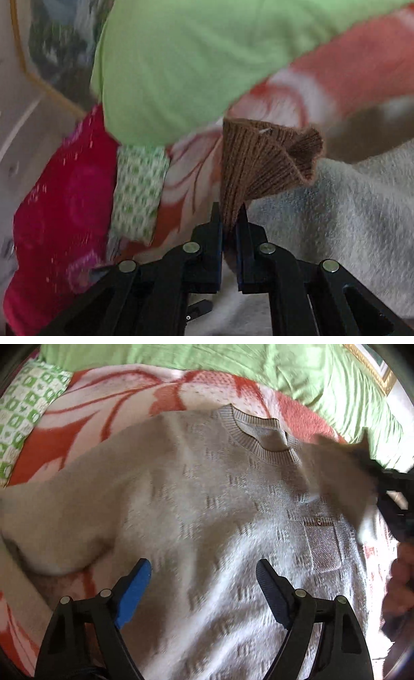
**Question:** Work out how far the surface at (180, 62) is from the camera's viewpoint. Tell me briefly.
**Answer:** About 34.6 centimetres from the camera.

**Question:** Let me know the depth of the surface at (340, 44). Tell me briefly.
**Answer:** 20.8 centimetres, roughly.

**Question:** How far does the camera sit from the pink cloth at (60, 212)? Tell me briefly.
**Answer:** Around 59.0 centimetres.

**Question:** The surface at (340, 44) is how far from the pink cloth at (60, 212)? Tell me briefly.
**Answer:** Around 86.7 centimetres, point to point.

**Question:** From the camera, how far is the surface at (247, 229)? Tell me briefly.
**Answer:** The depth is 8.7 centimetres.

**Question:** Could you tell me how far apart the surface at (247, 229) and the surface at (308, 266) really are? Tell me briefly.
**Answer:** Just about 3.1 centimetres.

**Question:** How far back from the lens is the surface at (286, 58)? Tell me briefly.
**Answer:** The depth is 27.5 centimetres.

